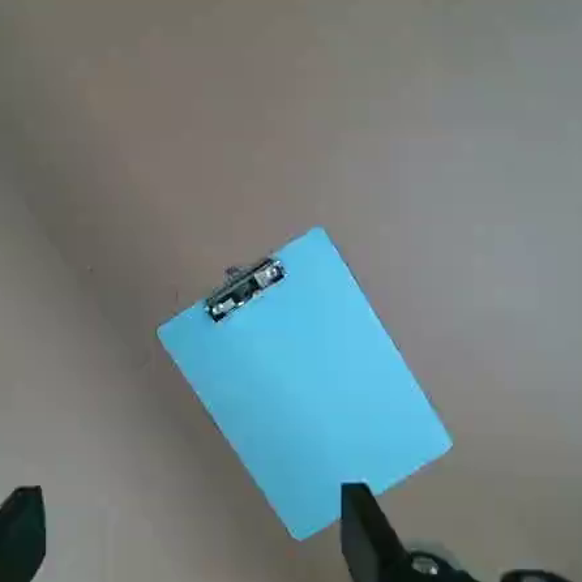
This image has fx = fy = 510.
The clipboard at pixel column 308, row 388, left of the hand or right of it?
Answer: right
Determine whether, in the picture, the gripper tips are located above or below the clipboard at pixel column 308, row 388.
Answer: below
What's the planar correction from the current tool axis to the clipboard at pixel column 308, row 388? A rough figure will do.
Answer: 0.10 metres right / 0.09 metres down
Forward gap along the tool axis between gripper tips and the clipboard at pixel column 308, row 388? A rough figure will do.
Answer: ~0.43 metres
